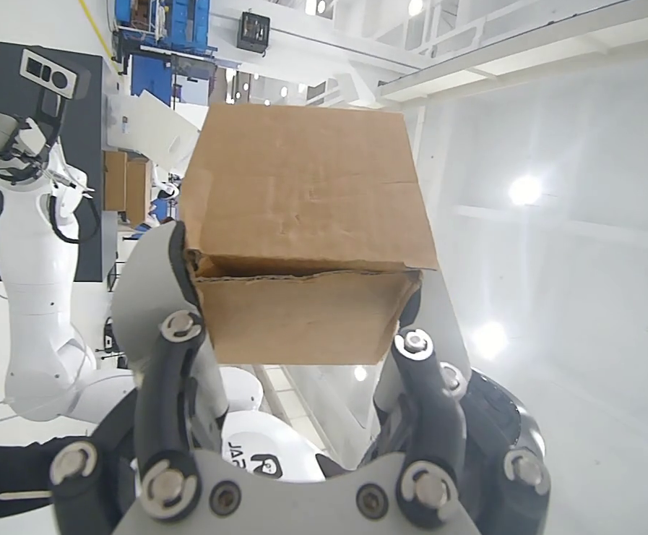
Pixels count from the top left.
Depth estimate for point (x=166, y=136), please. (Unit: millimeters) 1212 millimeters
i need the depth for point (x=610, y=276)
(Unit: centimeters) 537.8 centimeters
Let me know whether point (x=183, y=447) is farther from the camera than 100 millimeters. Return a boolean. false
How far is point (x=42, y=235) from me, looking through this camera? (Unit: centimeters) 43.8 centimeters
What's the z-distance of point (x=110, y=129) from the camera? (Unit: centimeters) 114.6 centimeters
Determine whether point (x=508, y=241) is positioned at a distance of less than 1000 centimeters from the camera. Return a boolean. true
